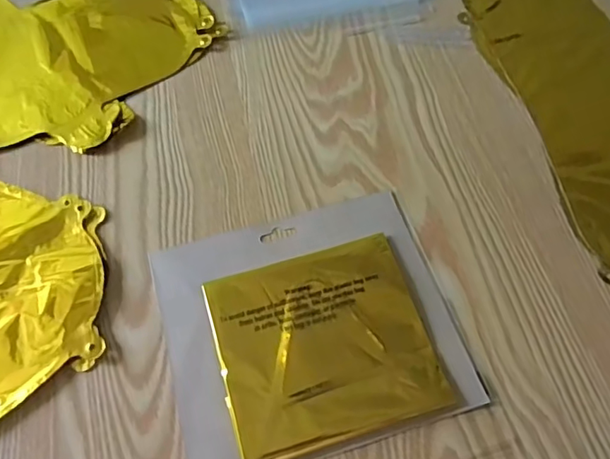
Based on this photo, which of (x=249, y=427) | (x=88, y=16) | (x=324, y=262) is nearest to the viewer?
(x=249, y=427)

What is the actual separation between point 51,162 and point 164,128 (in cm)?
9.6

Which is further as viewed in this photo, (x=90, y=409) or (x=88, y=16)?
(x=88, y=16)

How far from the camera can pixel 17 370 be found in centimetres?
34.5

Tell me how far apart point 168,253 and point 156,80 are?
0.171m

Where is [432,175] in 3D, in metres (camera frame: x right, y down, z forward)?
(0.103, -0.046, 0.439)

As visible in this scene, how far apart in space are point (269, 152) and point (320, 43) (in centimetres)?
13.5

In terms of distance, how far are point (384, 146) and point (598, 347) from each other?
0.210 metres

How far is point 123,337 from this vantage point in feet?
1.196

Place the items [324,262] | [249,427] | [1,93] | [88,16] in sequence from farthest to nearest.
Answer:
[88,16]
[1,93]
[324,262]
[249,427]

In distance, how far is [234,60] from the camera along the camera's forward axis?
47.9 cm

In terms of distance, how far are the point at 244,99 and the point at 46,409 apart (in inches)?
11.17

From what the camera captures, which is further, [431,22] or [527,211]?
[431,22]

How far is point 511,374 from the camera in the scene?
1.231 ft

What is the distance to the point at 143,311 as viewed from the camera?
37.3 cm

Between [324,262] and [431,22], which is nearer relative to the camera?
[324,262]

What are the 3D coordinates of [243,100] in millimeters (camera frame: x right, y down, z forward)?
(-56, -116, 460)

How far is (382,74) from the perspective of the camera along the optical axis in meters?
0.483

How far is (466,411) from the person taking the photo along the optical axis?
361 millimetres

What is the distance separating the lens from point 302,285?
38.2cm

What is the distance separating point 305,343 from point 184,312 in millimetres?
86

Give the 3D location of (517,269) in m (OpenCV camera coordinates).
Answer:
(0.158, 0.028, 0.412)

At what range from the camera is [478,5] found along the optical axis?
53.1cm
